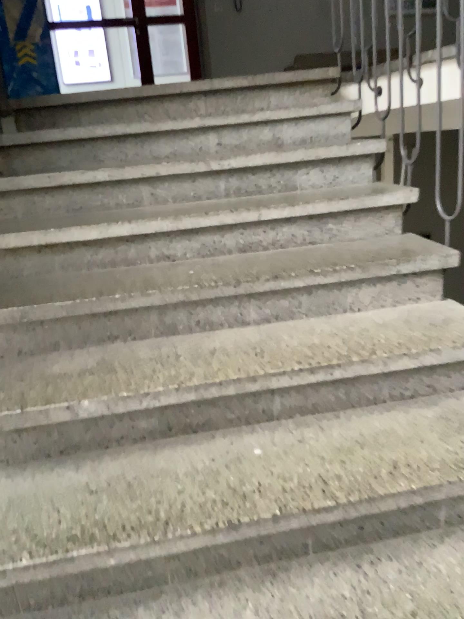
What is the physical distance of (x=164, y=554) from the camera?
106 cm

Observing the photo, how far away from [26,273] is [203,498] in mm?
1038

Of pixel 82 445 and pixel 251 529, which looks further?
pixel 82 445

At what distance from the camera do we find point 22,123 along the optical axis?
2.34m

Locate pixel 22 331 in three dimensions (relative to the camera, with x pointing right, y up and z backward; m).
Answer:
(-0.61, -0.08, -1.50)

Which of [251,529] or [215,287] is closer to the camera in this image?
[251,529]

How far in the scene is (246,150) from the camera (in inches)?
84.9

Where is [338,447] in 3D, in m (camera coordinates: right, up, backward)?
(0.26, -0.34, -1.24)

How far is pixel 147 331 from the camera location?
1.56 metres

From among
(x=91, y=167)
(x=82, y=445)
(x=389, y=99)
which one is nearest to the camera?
(x=82, y=445)

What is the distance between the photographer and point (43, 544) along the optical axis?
1.02 m

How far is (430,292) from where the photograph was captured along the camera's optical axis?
165cm

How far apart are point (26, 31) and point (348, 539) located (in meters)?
3.68

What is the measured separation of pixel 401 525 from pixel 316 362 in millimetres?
412

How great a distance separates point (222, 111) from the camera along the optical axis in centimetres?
229

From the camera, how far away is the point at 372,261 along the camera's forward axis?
1635mm

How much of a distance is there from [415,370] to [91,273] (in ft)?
3.45

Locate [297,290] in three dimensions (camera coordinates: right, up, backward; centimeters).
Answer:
(20, 4, -158)

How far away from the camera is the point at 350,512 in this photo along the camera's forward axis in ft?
3.52

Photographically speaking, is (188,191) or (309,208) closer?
(309,208)

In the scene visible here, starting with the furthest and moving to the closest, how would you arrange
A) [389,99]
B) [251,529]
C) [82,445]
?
[389,99] → [82,445] → [251,529]

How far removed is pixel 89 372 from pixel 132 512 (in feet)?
1.45

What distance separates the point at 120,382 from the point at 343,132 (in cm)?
154
